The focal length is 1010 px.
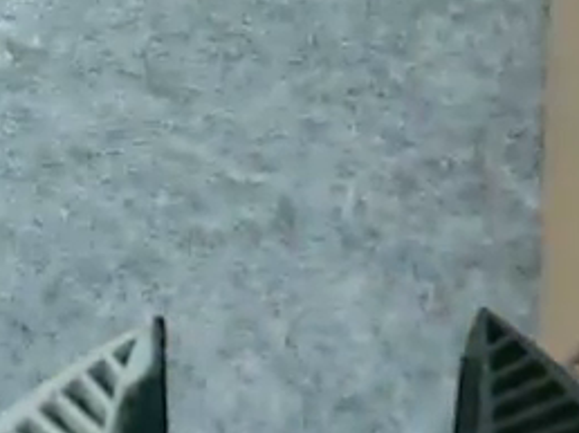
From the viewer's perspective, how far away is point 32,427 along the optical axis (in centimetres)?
10.6

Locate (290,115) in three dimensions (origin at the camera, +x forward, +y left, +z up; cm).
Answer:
(25.2, 0.0, 2.5)

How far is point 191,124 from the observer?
0.248 metres

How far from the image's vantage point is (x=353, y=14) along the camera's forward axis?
27.3cm

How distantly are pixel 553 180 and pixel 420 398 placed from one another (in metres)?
0.070

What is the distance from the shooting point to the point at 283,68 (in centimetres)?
26.0

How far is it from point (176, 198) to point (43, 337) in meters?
0.044

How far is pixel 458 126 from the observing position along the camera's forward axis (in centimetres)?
25.7

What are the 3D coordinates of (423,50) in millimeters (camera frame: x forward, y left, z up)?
(270, -36, 45)

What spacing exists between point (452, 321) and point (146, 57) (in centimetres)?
10.2

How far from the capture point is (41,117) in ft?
0.805

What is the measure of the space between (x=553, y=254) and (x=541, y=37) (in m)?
0.076

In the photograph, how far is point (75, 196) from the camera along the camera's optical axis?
0.770ft

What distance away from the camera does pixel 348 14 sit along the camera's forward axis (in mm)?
273

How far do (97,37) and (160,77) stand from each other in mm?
21

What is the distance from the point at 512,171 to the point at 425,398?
69 millimetres

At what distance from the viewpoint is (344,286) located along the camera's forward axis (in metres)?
0.227

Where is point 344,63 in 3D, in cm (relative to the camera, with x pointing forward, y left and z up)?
(26.3, -1.4, 4.0)
